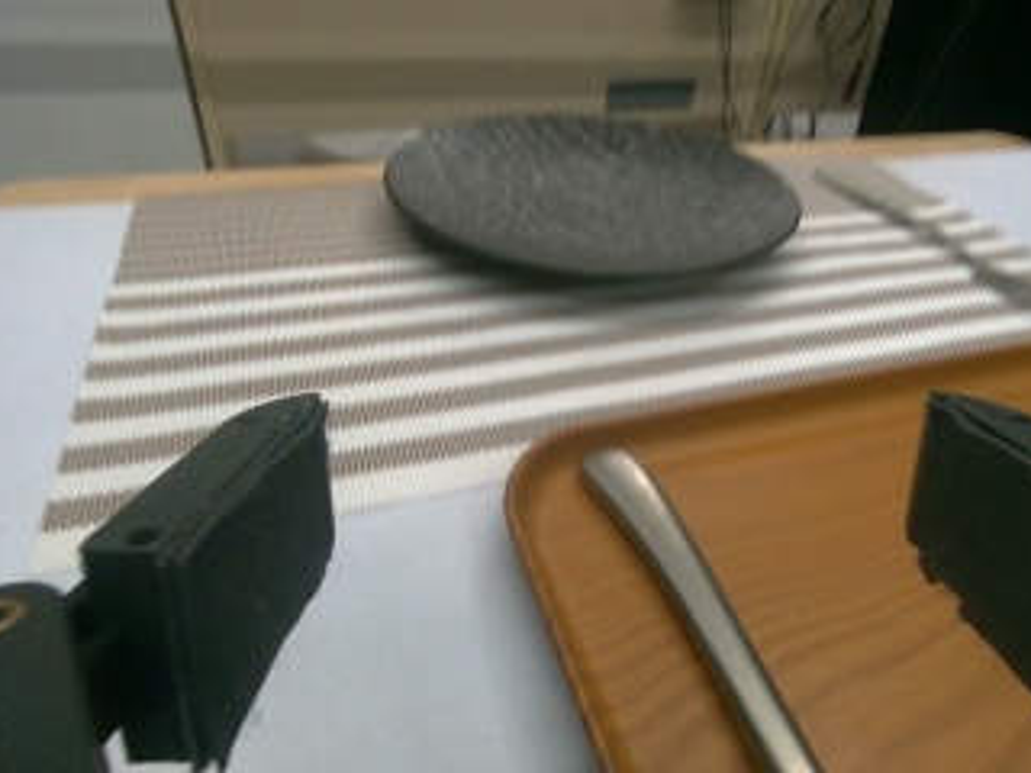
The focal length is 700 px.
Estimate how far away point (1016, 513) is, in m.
0.077
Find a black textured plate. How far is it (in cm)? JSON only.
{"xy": [581, 194], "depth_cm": 37.2}
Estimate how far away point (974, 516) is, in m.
0.084
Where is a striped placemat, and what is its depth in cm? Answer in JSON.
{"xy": [281, 297], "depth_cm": 28.3}
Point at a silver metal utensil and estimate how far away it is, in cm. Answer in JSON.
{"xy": [623, 484], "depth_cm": 20.0}
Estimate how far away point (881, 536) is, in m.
0.197
